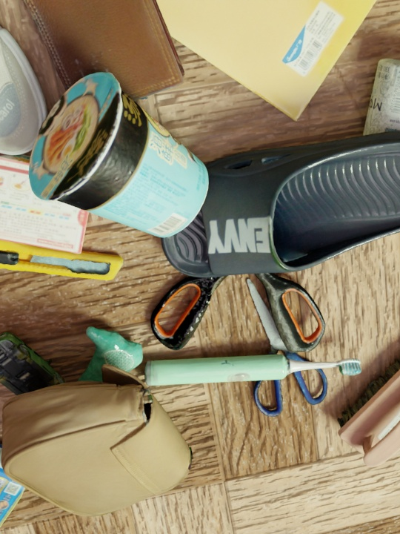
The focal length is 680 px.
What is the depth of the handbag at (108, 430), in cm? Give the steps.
Edges: (1, 452), (191, 452)
Real span ≈ 18.3 cm
Span in pixels = 191 − 1 = 190 px
Distance = focal length × real span / span in pixels = 680 × 18.3 / 190 = 65.5 cm
